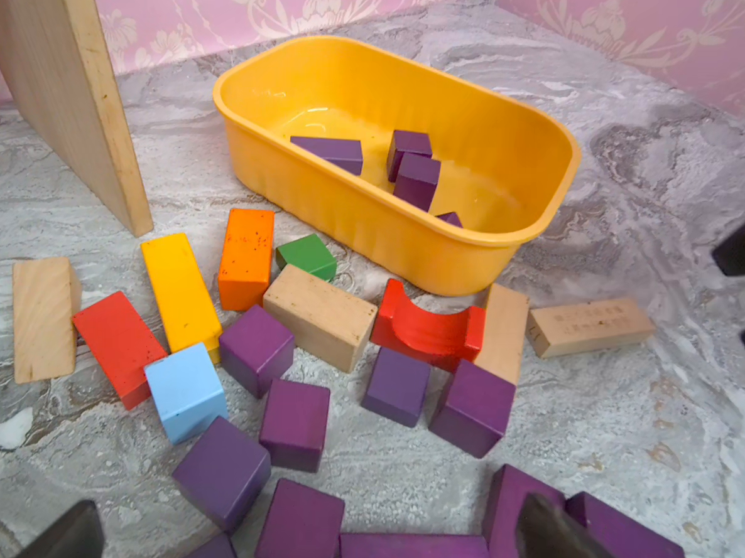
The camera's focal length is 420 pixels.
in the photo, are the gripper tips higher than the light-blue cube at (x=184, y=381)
Nope.
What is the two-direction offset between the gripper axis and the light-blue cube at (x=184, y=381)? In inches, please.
The gripper should go 2.4 in left and 1.8 in down.
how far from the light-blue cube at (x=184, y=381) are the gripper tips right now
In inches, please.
roughly 4.8 in
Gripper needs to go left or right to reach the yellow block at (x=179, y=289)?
Easy: left.
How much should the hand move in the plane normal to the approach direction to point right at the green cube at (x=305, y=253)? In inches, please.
The in-plane displacement from the gripper axis to the green cube at (x=305, y=253) amounts to 0.2 in left and 1.0 in down.
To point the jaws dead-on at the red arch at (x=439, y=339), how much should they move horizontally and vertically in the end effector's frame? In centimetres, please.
The in-plane displacement from the gripper axis to the red arch at (x=439, y=339) amounts to 7.5 cm right and 5.5 cm down.
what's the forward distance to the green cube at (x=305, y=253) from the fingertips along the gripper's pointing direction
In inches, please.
About 7.6 in.
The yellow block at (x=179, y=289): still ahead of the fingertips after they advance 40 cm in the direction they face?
nope
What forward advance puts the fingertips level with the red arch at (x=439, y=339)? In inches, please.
Close to 5.6 in.
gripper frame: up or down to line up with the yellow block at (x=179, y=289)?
In the gripper's frame, pointing straight at the yellow block at (x=179, y=289) requires the gripper to move down.
